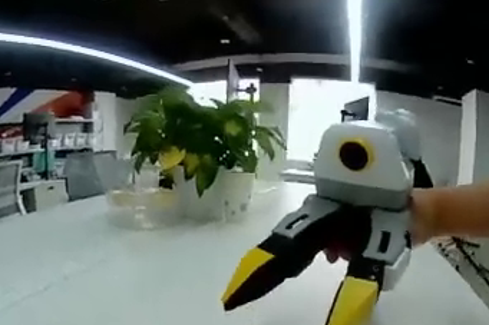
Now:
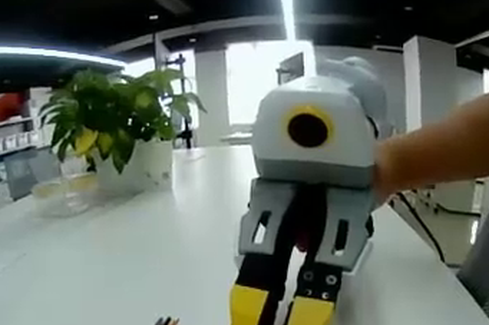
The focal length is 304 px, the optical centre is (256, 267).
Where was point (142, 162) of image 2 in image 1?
[222, 190]
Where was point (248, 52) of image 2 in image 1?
[313, 89]
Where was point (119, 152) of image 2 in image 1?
[204, 176]
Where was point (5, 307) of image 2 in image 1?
[84, 311]
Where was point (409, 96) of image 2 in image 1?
[463, 151]
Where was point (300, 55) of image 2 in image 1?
[365, 99]
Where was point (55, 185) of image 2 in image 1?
[130, 195]
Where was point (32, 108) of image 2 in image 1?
[94, 111]
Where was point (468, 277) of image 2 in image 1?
out of view
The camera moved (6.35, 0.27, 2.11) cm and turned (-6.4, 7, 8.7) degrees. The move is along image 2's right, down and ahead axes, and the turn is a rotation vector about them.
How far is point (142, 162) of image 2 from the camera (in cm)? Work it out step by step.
Match in image 1: (222, 190)
Lens distortion: too large to triangulate
Depth ≈ 60.1 cm
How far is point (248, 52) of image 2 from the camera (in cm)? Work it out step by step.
Match in image 1: (313, 89)
Lens distortion: too large to triangulate
Depth ≈ 453.2 cm
